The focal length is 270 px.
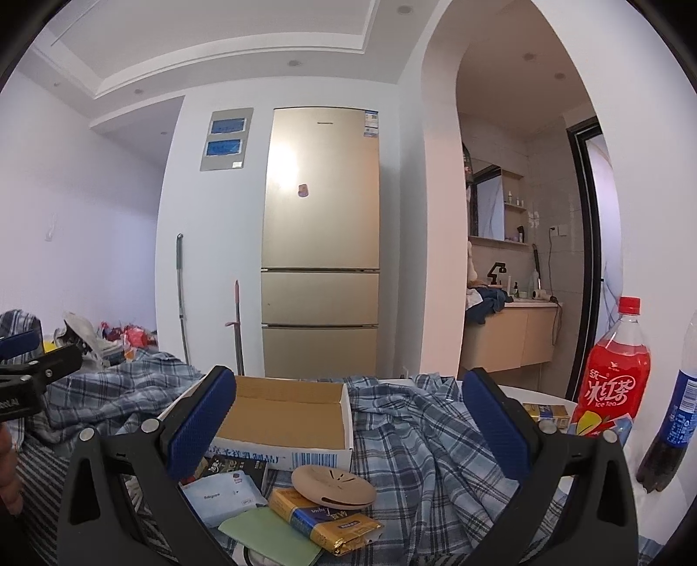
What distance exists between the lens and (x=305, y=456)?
0.25 metres

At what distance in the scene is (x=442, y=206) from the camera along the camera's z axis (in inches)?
50.49

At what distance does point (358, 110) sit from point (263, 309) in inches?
42.48

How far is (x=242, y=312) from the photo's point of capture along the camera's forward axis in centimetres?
163.6

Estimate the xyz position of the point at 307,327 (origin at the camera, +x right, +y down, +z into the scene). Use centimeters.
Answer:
(-17.6, 16.2, 117.6)

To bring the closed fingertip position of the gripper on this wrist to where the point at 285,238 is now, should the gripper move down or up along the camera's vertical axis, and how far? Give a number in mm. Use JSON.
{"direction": "up", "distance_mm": 266}

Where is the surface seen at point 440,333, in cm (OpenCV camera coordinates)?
(48.3, 22.4, 132.8)

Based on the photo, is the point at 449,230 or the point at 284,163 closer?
the point at 284,163

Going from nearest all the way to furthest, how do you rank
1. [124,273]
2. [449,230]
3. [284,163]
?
1. [284,163]
2. [449,230]
3. [124,273]

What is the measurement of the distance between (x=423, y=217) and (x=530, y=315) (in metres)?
0.90

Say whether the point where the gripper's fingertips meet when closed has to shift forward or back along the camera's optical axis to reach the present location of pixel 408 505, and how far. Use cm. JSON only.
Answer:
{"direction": "forward", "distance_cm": 7.1}

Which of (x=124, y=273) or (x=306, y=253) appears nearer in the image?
(x=306, y=253)

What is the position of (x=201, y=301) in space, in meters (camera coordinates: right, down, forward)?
(-0.972, 0.069, 1.603)

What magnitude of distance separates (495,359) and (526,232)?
1141mm

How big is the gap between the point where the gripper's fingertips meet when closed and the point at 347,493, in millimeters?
157

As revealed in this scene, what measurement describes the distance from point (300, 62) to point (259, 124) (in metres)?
0.58

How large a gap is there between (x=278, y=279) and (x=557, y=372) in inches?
80.26

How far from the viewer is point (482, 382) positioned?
0.09 meters

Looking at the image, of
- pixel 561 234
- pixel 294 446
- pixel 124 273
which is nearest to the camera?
pixel 294 446

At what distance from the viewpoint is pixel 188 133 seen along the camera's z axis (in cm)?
149.1

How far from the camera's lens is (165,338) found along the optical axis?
158.7cm

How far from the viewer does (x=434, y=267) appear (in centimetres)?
129.9

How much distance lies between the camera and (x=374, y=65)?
1.45 m

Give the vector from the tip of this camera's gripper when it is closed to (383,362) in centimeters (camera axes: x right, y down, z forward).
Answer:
(24.2, 45.0, 164.5)

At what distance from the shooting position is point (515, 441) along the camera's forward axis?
0.06 metres

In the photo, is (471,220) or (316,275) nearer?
(316,275)

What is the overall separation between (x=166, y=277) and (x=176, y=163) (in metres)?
0.84
